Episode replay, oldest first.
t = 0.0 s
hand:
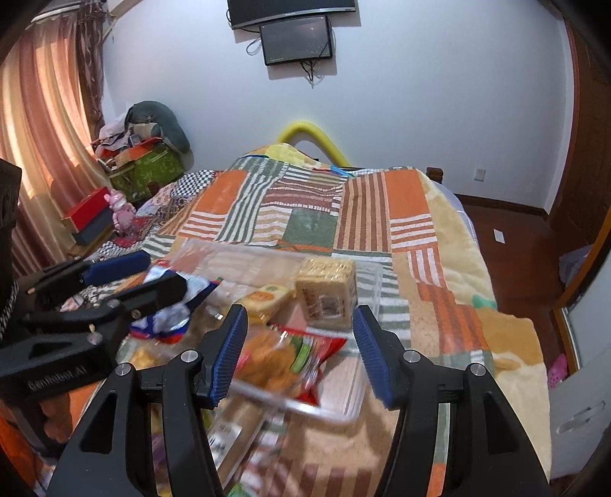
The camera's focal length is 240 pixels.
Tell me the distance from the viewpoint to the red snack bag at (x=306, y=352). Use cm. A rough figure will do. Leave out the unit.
19
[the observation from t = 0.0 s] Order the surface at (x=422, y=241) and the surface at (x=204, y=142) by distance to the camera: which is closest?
surface at (x=422, y=241)
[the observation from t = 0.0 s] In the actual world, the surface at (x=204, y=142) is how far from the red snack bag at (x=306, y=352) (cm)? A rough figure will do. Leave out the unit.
171
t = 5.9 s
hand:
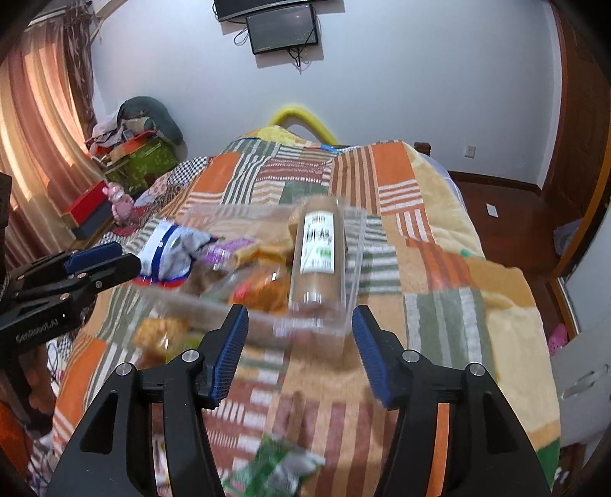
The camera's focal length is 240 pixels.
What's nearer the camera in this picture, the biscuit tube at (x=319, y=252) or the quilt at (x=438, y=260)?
biscuit tube
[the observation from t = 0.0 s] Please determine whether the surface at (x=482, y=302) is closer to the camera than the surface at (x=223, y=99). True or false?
true
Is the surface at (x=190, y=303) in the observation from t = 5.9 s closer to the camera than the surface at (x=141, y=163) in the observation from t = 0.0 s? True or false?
true
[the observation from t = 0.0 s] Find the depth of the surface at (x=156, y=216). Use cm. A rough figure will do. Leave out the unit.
89
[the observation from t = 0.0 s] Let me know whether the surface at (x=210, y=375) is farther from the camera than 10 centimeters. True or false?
false
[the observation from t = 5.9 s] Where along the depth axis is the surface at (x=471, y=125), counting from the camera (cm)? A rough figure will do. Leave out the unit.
109
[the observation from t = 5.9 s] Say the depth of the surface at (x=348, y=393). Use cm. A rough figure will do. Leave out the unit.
18
